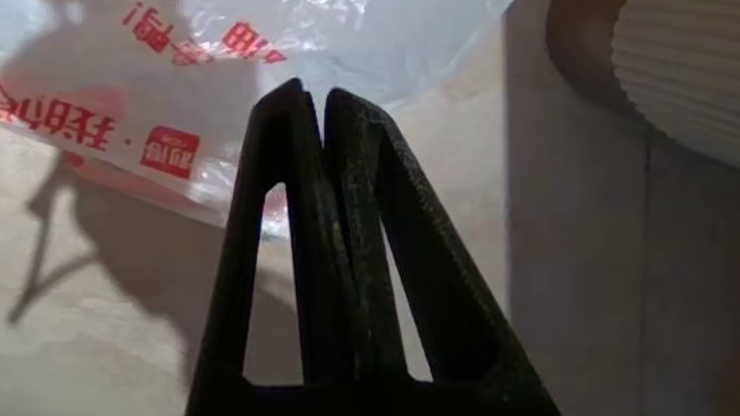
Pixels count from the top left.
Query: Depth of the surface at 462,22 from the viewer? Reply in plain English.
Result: The surface at 462,22 lies at roughly 57.6 cm from the camera.
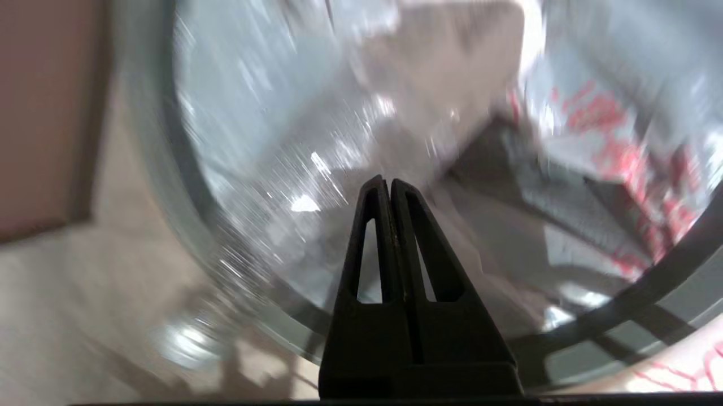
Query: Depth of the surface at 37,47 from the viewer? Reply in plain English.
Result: The surface at 37,47 lies at roughly 40.2 cm from the camera.
